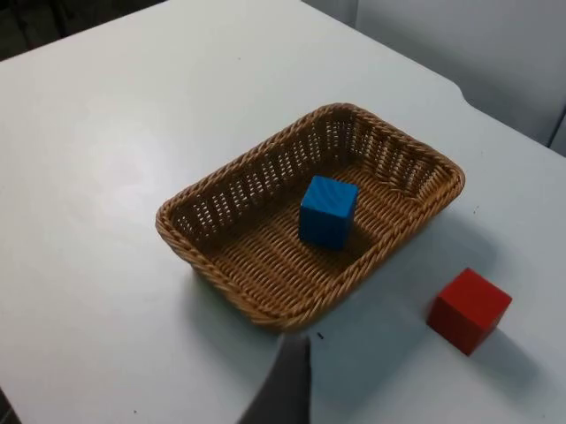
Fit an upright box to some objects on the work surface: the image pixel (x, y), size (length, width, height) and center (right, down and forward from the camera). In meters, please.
- red cube: [469, 308]; [0.052, 0.050, 0.050]; [0.171, 0.097, 0.501] m

